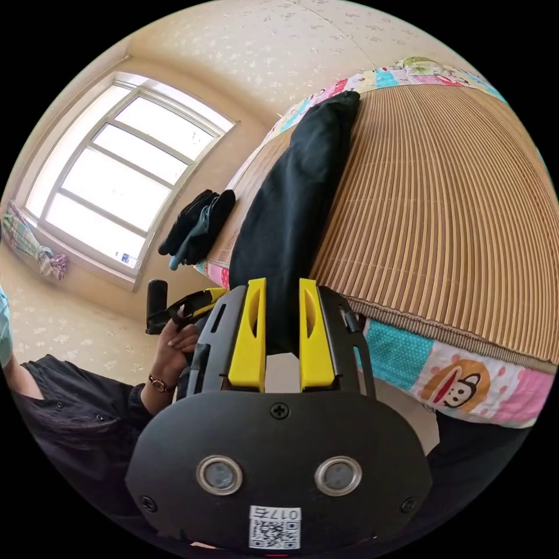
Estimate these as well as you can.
Who is nearer to the camera, pixel column 381, row 192 or pixel column 212, row 179?
pixel column 381, row 192
Who is nearer to the camera, pixel column 173, row 250 or pixel column 141, row 260?
pixel column 173, row 250
Who is nearer to the camera, pixel column 172, row 166 or pixel column 174, row 261?
pixel column 174, row 261
Checking: how far is pixel column 367, row 247 from my camera right now, in inches? Just the number.
7
